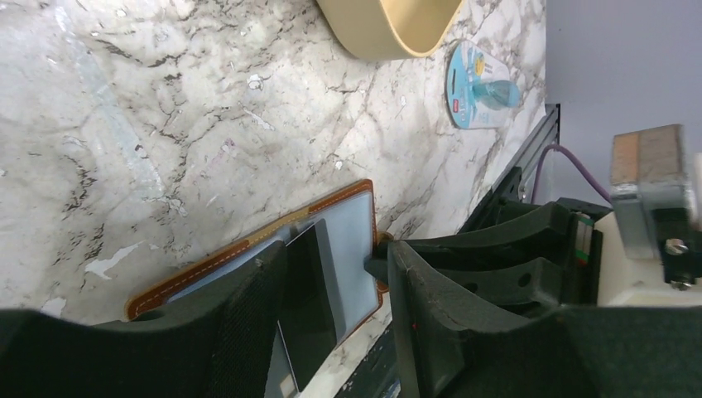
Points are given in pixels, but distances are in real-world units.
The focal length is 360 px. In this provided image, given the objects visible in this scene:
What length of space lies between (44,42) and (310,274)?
0.148m

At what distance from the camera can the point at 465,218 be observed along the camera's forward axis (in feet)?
1.291

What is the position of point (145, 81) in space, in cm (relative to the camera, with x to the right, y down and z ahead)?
(-7.8, -4.6, 13.3)

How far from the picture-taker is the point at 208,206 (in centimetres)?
16.0

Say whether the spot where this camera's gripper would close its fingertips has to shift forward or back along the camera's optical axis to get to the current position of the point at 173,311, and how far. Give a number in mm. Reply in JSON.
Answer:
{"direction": "back", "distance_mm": 73}

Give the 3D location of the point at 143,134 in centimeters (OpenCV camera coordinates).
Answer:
(-8.0, -2.6, 13.6)

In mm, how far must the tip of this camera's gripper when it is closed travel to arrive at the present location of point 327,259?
69

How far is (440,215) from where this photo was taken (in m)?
0.345

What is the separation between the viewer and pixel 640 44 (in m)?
0.512

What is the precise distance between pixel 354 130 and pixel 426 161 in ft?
0.328

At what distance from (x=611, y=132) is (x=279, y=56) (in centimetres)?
62.9

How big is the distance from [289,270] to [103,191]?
9.2 cm

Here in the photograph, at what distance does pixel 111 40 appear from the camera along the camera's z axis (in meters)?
0.123

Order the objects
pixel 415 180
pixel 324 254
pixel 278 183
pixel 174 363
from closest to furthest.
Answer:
pixel 174 363, pixel 278 183, pixel 324 254, pixel 415 180

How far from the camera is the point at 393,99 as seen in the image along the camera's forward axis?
0.257 metres

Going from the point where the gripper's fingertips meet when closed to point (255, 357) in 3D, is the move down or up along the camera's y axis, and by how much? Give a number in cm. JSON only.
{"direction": "down", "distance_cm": 2.4}

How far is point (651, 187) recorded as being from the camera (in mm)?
124

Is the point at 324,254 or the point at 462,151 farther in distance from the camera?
the point at 462,151

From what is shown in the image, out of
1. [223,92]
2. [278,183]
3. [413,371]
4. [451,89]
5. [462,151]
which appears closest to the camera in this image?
[413,371]

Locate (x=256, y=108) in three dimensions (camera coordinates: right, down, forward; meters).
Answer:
(-0.047, -0.046, 0.172)

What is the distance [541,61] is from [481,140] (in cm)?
24.6

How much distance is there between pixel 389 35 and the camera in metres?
0.176

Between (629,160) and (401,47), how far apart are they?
0.369ft

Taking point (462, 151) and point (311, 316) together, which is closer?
point (311, 316)

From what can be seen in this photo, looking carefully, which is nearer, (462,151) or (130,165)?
(130,165)

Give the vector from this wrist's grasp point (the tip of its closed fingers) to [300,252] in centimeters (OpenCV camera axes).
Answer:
(-2.2, 0.8, 4.6)

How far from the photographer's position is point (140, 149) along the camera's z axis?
0.136 metres
